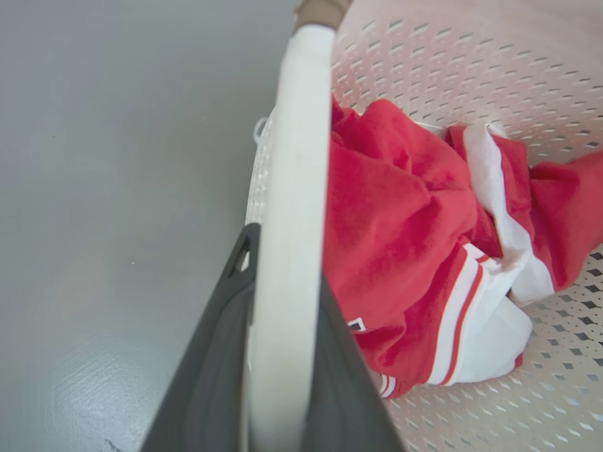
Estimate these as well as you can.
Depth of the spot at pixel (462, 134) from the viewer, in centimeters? 22.1 centimeters.
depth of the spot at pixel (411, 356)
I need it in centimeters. 18.4 centimeters.
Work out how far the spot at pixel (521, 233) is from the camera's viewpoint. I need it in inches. 8.3 inches.
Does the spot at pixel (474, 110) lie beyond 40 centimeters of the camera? No.
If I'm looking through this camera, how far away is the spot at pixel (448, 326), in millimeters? 185 millimeters.
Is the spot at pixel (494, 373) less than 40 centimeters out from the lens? Yes.
